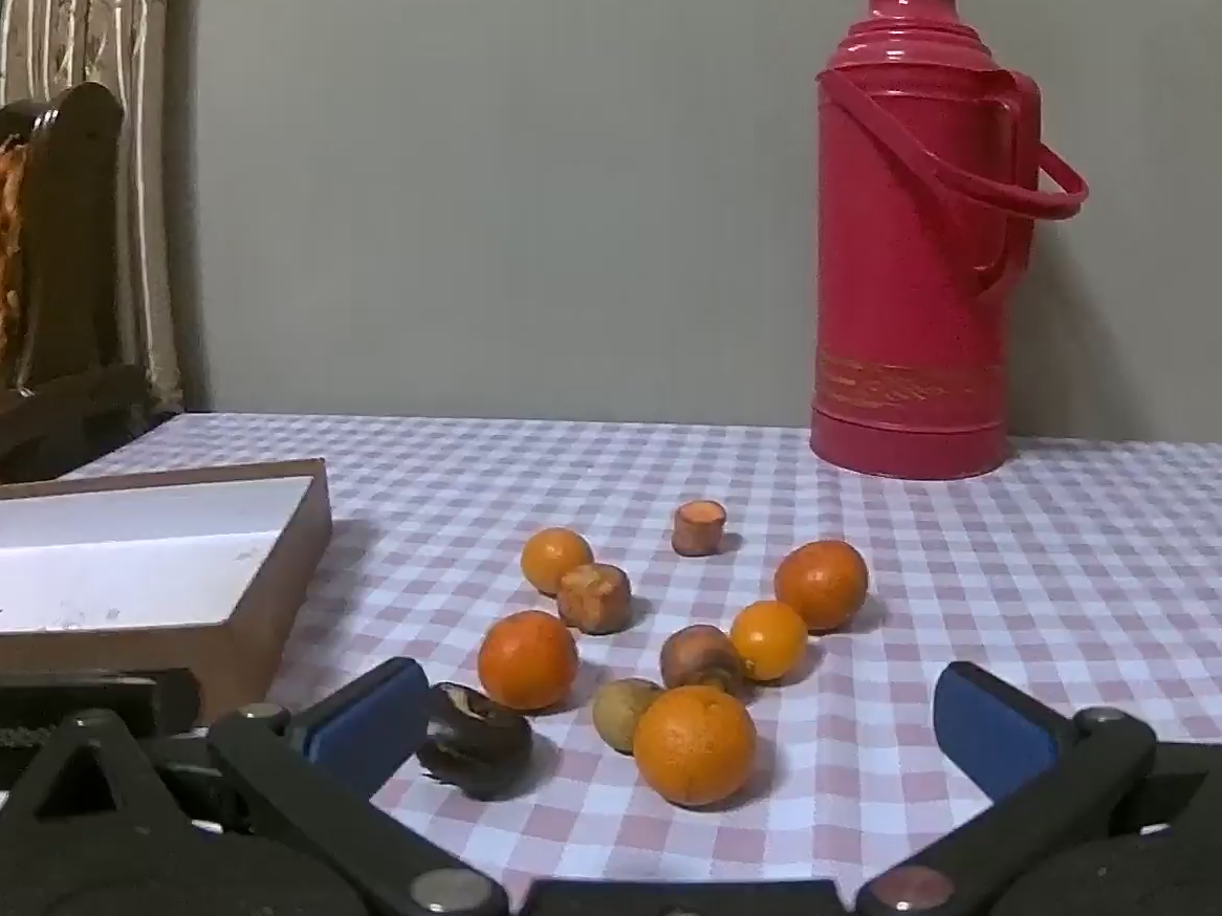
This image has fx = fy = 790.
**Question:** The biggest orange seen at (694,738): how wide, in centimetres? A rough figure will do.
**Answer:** Around 4 cm

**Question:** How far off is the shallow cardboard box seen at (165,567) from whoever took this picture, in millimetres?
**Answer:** Around 382 mm

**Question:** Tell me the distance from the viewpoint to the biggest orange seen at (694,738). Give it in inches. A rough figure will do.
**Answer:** Around 9 in

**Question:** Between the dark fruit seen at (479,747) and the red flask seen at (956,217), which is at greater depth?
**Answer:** The red flask

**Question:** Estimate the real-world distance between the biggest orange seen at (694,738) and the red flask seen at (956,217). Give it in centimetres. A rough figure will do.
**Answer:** Around 39 cm

